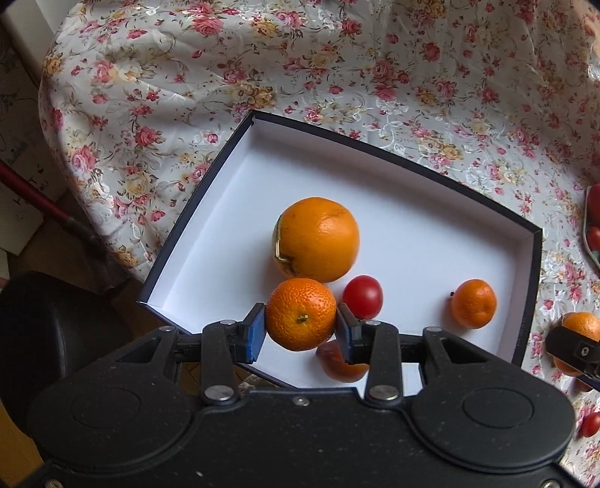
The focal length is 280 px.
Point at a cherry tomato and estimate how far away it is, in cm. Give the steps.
Location: (363, 294)
Opposite edges: (349, 281), (379, 311)
Apparent span = √((379 - 349)² + (311 - 281)²) = 42 px
Actual span ≈ 3.4 cm
Depth = focal length · actual span / apparent span = 280 · 3.4 / 42 = 22.7 cm
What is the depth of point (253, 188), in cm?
27.2
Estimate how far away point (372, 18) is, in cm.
24.4
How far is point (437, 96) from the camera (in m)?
0.306
